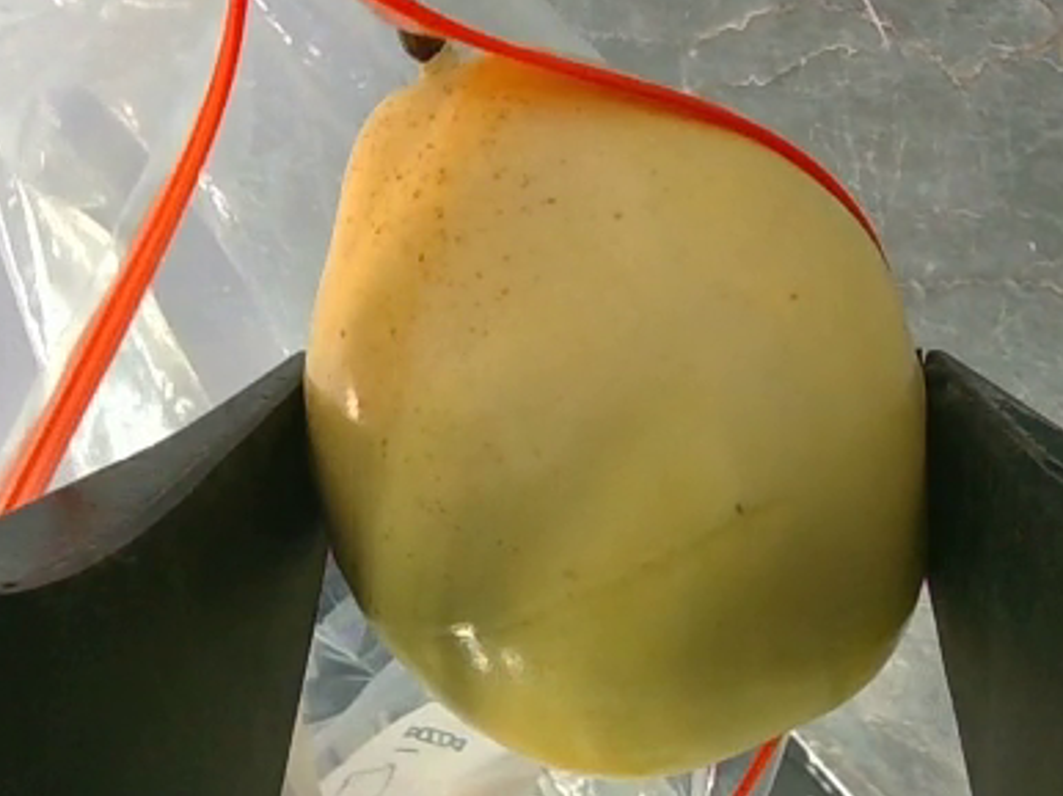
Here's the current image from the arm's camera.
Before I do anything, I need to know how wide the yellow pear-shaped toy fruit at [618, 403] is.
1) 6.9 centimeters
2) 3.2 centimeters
1
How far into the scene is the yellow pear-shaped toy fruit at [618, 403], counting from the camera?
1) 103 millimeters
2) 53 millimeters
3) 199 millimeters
1
